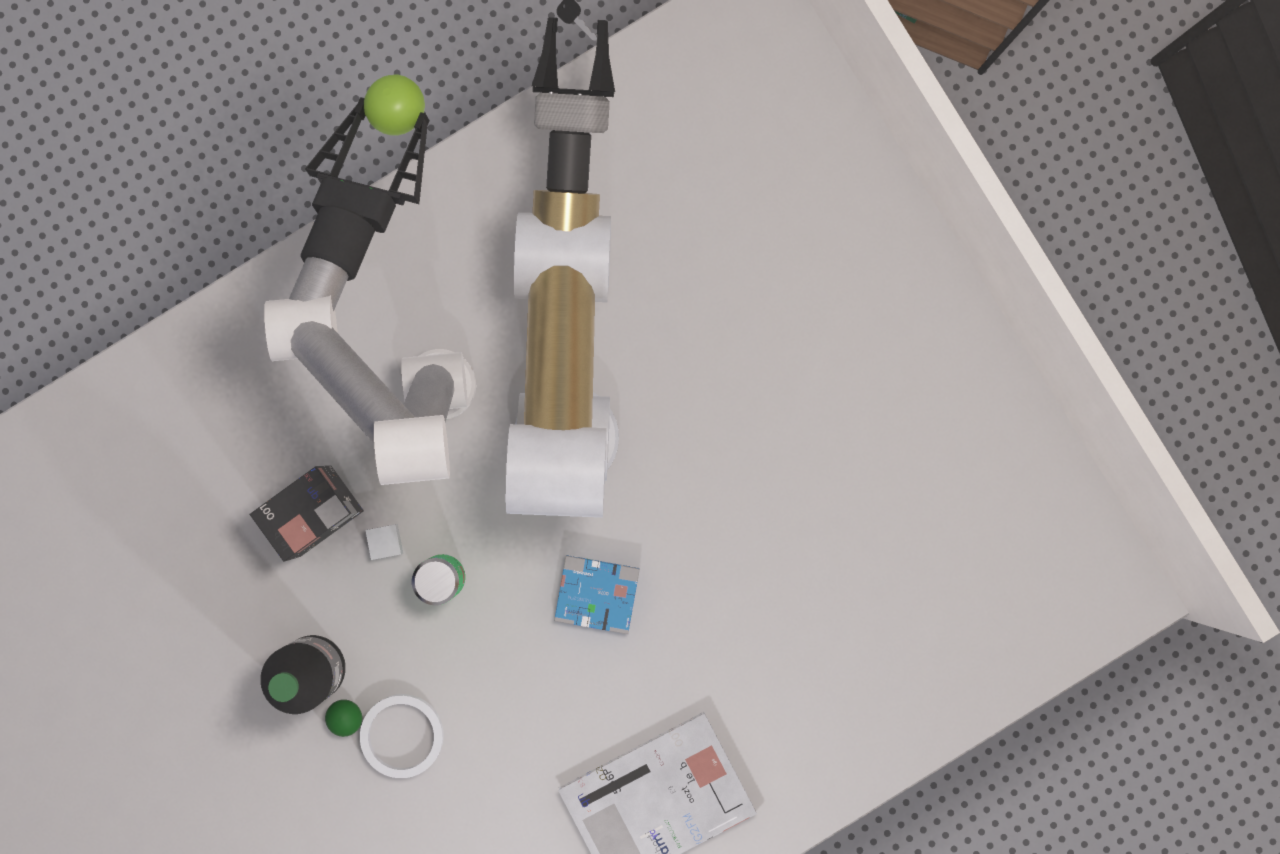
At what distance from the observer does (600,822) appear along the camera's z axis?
138.99 inches

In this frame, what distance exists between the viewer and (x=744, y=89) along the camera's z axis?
3.566 metres

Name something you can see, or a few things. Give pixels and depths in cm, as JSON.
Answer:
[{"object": "block", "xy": [384, 541], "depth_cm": 352.7}, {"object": "can", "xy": [438, 579], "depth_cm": 342.7}]

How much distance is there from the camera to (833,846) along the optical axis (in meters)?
4.218

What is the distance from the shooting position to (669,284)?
3.564 meters

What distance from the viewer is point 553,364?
320.9cm

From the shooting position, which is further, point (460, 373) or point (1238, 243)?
point (1238, 243)

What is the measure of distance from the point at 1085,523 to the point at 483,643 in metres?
0.710

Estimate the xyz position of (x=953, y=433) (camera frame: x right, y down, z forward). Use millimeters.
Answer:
(363, 8, 3563)

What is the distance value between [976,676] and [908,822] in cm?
70.5

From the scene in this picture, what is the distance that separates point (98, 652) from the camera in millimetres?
3561

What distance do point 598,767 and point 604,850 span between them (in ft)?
0.317

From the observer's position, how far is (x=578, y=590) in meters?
3.533

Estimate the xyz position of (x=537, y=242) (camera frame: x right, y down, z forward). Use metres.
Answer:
(-0.109, -0.196, 3.263)

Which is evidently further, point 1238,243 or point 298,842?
point 1238,243

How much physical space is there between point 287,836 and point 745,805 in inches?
20.90

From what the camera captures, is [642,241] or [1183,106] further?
[1183,106]

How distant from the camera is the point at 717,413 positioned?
11.690 feet
